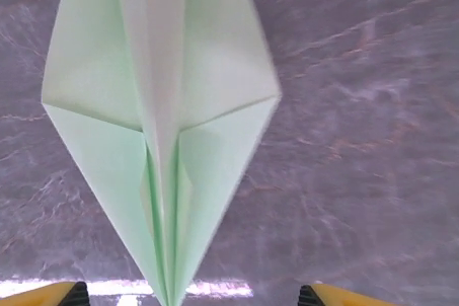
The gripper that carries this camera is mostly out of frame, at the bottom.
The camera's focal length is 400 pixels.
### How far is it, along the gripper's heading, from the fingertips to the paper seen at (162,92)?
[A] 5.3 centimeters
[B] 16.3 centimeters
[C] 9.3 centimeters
C

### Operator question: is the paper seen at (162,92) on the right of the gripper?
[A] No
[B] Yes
A

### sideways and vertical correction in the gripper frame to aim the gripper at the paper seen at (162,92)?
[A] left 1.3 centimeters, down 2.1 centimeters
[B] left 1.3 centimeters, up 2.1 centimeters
B

